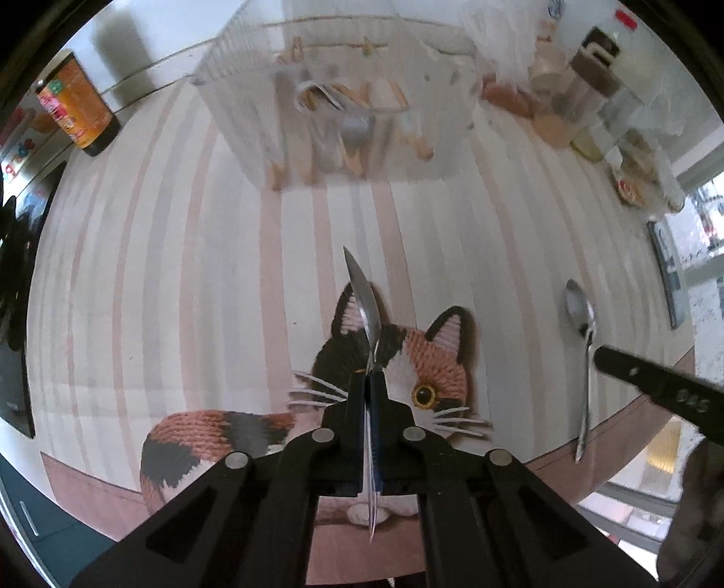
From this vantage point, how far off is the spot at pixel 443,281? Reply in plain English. Maybe 18.0 cm.
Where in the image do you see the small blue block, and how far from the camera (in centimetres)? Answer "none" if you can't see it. none
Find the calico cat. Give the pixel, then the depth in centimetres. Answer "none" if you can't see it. 430,358, 17.0 cm
